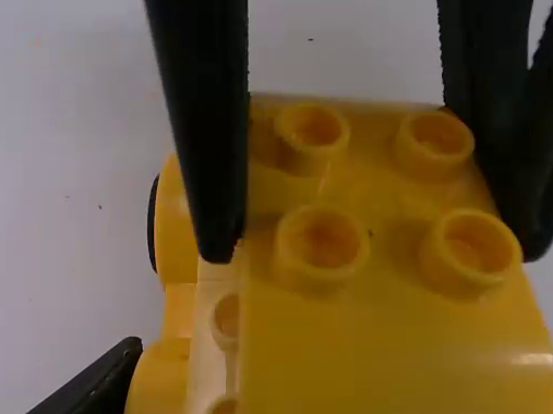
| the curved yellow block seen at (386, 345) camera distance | 4.4 centimetres. |
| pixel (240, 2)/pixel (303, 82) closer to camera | Pixel (240, 2). |
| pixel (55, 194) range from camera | 13.0 centimetres. |
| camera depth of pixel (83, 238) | 12.3 centimetres. |
